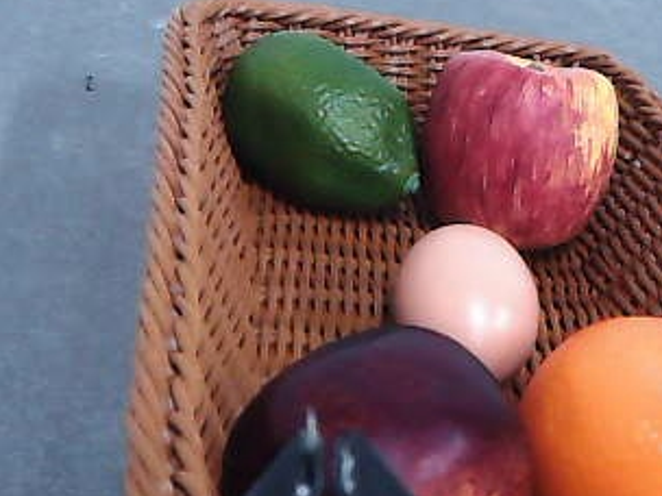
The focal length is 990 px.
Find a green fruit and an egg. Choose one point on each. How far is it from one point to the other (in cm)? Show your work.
Green fruit: pixel (316, 120), depth ≈ 34.8 cm
Egg: pixel (467, 288), depth ≈ 28.7 cm
Offset across the image ≈ 7.1 cm
Depth offset = 34.8 − 28.7 = 6.1 cm
Straight-line distance = √(offset across the image² + depth offset²) = √(7.1² + 6.1²) = 9.4 cm
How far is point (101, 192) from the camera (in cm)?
38.1
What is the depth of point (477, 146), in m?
0.342
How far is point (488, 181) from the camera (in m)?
0.343
